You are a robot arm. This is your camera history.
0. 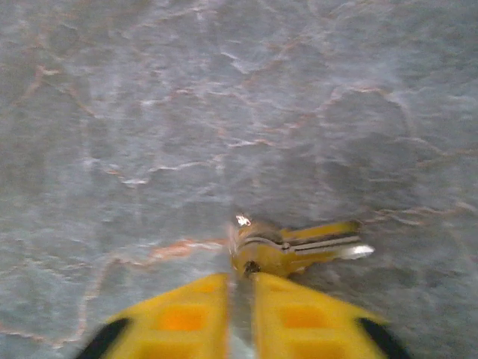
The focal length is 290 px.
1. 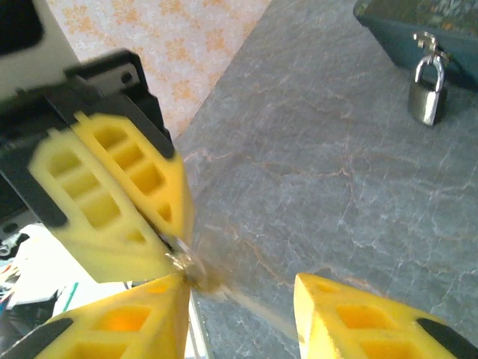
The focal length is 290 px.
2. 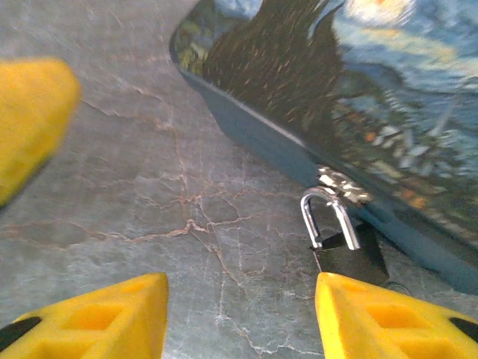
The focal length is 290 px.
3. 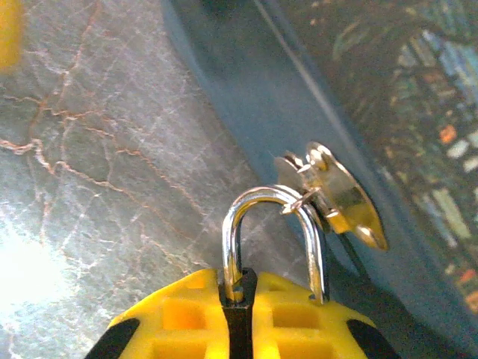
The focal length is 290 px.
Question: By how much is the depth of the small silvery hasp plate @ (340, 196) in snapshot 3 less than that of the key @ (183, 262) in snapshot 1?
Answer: 3.9 cm

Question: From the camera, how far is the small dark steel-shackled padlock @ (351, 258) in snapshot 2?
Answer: 13.5 cm

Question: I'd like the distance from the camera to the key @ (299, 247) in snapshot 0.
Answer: 8.9 cm

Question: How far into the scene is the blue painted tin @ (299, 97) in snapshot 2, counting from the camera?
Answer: 9.9 cm

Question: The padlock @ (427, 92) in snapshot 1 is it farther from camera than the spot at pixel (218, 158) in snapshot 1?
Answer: No

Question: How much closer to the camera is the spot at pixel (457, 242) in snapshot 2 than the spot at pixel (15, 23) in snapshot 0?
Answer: 5.9 cm

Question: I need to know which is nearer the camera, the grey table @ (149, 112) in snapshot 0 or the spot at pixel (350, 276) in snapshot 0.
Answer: The spot at pixel (350, 276) in snapshot 0

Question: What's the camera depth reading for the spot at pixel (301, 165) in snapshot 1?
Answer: 33.7 cm

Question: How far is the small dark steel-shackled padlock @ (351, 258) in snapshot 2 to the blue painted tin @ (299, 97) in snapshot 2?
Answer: 8.0 cm

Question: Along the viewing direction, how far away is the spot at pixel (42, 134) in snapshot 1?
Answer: 10.7 cm

